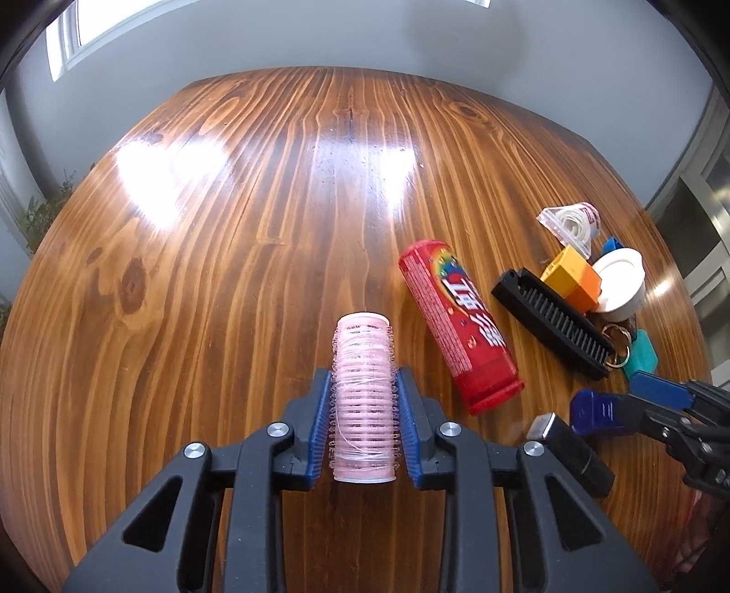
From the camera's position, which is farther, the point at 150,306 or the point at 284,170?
the point at 284,170

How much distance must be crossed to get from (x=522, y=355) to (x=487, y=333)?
0.052 meters

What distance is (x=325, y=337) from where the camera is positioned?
0.471ft

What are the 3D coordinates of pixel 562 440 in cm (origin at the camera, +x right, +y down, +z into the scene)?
(10.4, 7.0, 10.4)

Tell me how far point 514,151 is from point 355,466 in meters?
0.382

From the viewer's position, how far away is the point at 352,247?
0.571 ft

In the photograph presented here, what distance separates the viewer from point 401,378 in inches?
4.32

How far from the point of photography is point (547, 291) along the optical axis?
149 millimetres

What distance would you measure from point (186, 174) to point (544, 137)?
540mm

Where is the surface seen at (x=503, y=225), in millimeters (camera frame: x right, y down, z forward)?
(118, -65, 203)

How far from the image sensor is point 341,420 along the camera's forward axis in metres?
0.105

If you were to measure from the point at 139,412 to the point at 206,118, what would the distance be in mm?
352

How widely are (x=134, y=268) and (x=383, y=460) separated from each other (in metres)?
0.200

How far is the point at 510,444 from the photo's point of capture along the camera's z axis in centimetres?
12.2

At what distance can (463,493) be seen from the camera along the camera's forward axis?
54 millimetres

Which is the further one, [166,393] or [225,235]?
[225,235]

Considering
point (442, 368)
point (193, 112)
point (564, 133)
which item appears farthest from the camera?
point (564, 133)

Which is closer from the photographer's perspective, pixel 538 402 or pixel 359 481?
pixel 359 481

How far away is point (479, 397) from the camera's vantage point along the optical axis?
0.111 meters

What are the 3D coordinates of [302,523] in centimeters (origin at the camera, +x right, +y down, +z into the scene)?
(-2.6, 10.0, 9.7)

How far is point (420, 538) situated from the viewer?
97 mm

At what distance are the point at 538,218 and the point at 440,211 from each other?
0.326ft

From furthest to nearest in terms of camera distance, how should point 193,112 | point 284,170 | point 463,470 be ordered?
point 193,112, point 284,170, point 463,470
